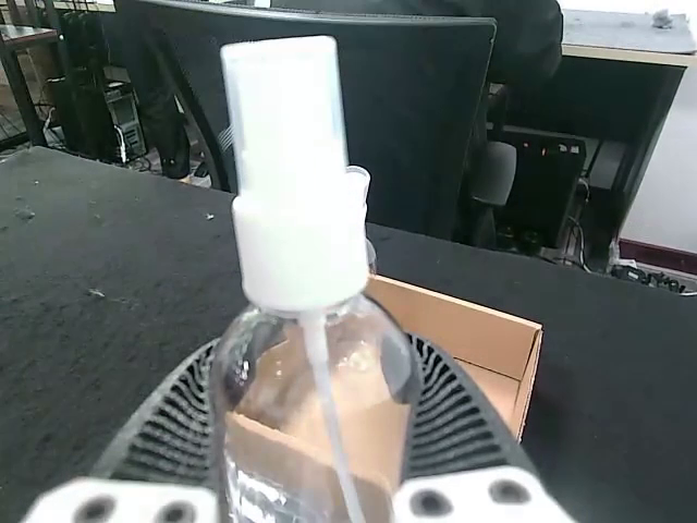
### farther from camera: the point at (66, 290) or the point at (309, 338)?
I think the point at (66, 290).

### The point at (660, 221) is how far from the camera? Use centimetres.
About 163.1 cm.

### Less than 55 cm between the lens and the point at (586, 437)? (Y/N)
Y

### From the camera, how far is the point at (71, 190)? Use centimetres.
Estimated at 56.5 cm.

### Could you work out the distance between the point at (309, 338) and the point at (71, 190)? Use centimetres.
approx 56.0 cm

